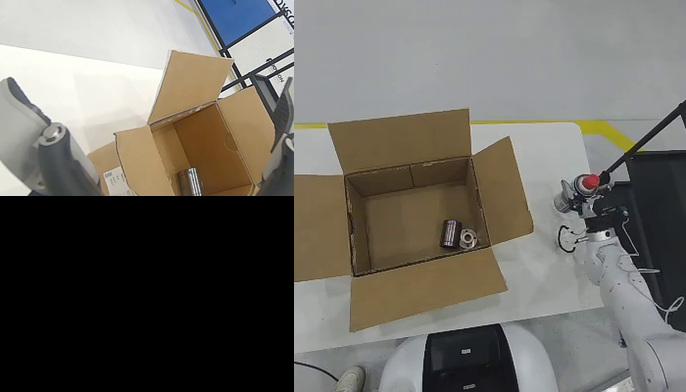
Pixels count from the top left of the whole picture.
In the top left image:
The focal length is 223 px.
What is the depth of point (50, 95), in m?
0.407
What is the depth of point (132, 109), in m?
0.561
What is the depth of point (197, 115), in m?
0.620
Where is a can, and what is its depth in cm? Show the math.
Pixel: (189, 185)
Endpoints: (178, 188), (201, 183)
Span in the image = √((201 − 178)² + (188 − 183)²) = 24 px
True span ≈ 6.0 cm
Distance from the camera = focal length × true span ÷ span in the image = 223 × 6.0 ÷ 24 = 55.8 cm
